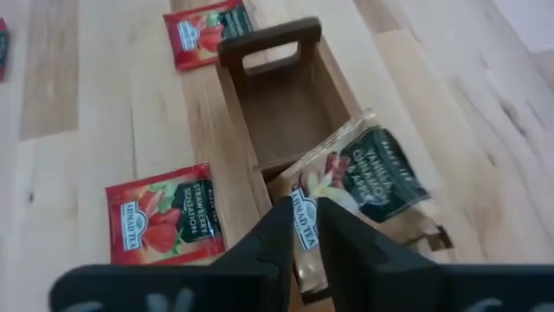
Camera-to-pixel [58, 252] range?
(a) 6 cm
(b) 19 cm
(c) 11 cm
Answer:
b
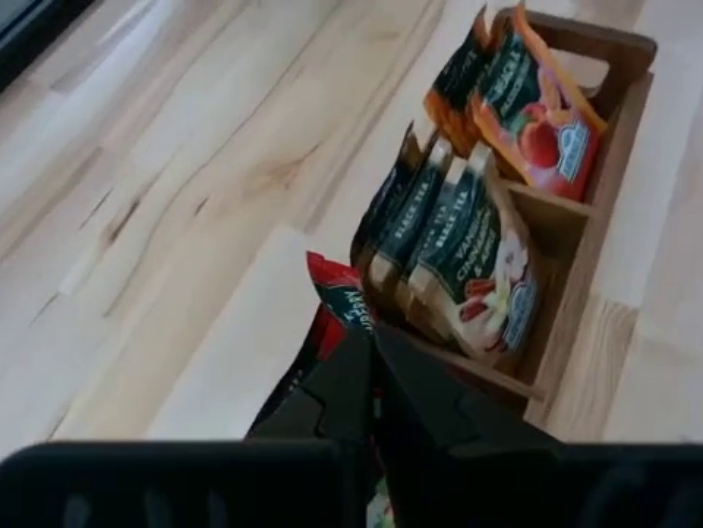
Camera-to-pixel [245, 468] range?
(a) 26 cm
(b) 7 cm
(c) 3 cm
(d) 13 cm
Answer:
c
